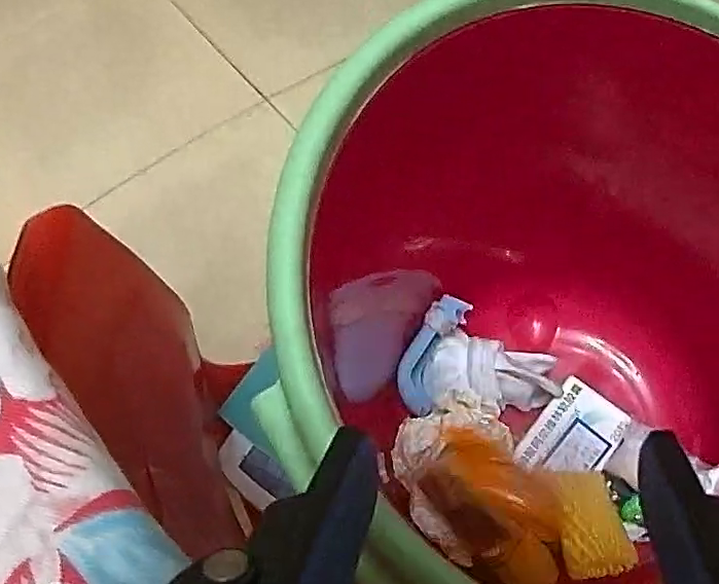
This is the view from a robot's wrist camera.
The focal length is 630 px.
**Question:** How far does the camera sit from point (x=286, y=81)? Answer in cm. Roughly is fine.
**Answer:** Around 96 centimetres

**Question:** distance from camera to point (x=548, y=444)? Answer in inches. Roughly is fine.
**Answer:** Around 14 inches

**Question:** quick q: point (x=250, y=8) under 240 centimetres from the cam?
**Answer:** Yes

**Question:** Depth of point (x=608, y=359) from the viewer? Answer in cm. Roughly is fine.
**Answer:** Around 39 centimetres

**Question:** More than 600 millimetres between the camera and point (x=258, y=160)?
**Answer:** Yes

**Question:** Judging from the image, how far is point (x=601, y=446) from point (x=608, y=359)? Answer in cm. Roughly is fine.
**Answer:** Around 7 centimetres

